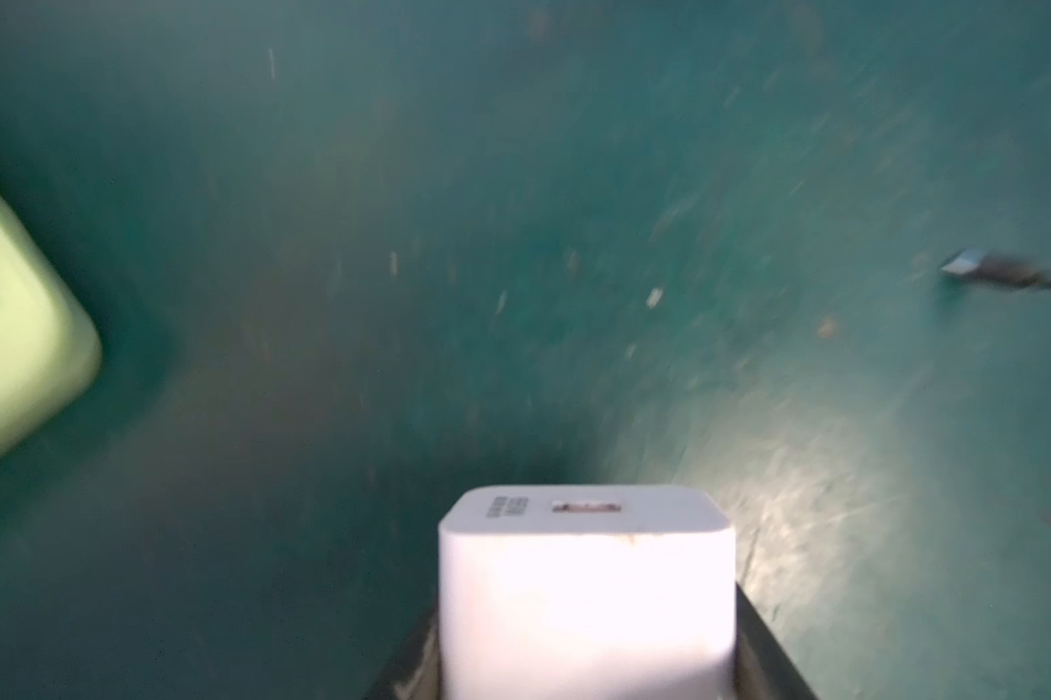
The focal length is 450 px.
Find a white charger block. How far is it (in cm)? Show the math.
Pixel: (585, 607)
Endpoints: (439, 592), (735, 592)
Apparent size = 735 - 439 = 296 px
Actual size ≈ 4.6 cm
Depth = focal length × actual size / apparent size = 450 × 4.6 / 296 = 7.0 cm
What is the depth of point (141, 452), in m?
0.124
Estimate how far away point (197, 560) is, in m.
0.119
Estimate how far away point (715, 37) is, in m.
0.160
